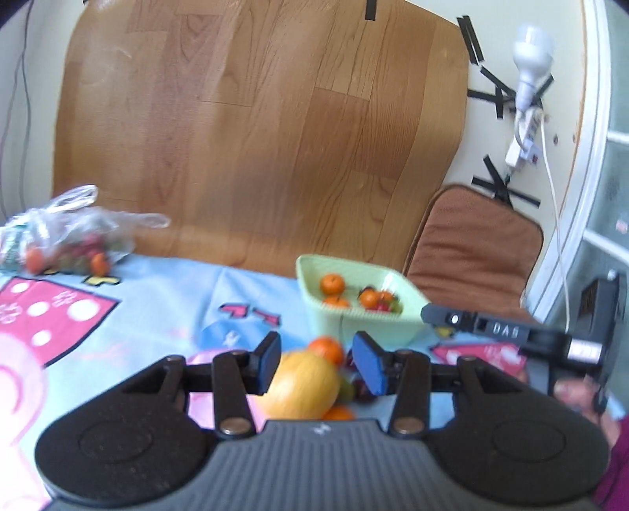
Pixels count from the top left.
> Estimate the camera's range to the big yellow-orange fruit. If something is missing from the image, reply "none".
19.5 centimeters
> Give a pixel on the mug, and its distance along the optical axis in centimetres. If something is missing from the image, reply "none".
none
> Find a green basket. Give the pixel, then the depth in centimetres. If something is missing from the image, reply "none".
x=354, y=318, 31.5 centimeters
